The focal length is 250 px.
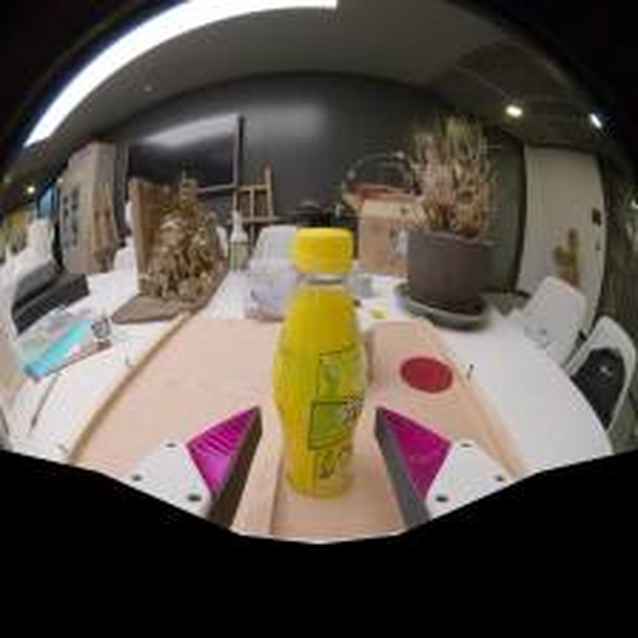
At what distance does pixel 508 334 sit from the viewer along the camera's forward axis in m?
0.48

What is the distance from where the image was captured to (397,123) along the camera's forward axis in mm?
2014

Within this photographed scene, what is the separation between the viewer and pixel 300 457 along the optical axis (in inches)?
6.44

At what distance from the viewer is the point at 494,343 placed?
45.0cm

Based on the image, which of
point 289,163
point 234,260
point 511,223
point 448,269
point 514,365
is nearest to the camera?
point 514,365

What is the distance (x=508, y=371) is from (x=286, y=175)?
8.225 ft

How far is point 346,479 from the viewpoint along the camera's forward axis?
18.9 centimetres

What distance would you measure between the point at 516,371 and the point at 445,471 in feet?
1.40

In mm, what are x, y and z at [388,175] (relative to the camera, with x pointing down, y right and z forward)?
(-1538, 746, 2291)

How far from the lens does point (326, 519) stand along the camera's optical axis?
16.9 cm

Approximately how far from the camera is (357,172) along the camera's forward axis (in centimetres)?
226.0

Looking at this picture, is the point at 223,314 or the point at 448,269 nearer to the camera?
the point at 448,269

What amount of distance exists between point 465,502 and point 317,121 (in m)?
2.84

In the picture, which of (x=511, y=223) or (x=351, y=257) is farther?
(x=511, y=223)

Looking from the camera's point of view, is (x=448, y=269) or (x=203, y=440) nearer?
(x=203, y=440)

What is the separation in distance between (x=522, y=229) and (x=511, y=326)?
3.74m

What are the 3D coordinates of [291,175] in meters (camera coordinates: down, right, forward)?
(-1.443, -0.278, 2.212)

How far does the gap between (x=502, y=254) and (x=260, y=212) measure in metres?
3.39

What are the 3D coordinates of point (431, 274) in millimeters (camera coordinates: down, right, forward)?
(-97, 251, 514)

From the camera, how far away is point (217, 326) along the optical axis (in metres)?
0.51

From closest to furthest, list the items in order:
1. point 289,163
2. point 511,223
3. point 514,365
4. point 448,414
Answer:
point 448,414
point 514,365
point 289,163
point 511,223

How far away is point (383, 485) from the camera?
0.20 m

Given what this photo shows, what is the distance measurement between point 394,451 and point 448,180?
2.202 ft
